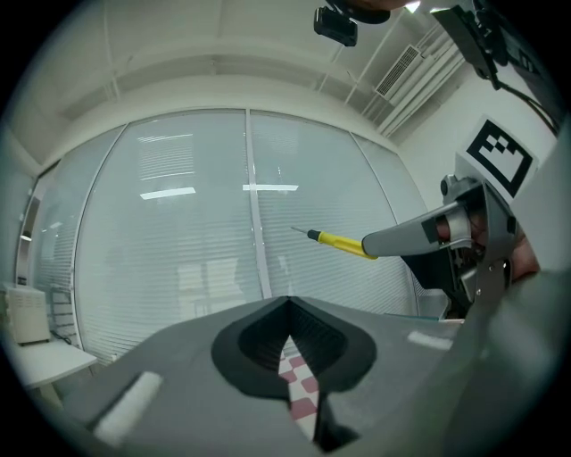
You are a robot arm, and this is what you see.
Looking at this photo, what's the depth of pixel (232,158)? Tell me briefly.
From where the picture was taken, pixel (232,158) is about 64.2 cm away.
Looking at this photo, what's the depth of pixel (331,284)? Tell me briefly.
From where the picture was taken, pixel (331,284) is about 57.2 cm away.
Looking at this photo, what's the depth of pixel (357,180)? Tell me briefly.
From where the picture was taken, pixel (357,180) is about 88.9 cm away.
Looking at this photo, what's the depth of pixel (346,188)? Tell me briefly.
From where the picture was taken, pixel (346,188) is about 81.7 cm away.
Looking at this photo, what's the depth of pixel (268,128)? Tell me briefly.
From where the picture was taken, pixel (268,128) is about 81.7 cm away.
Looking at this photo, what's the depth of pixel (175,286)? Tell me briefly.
From where the picture was taken, pixel (175,286) is about 38.6 cm away.
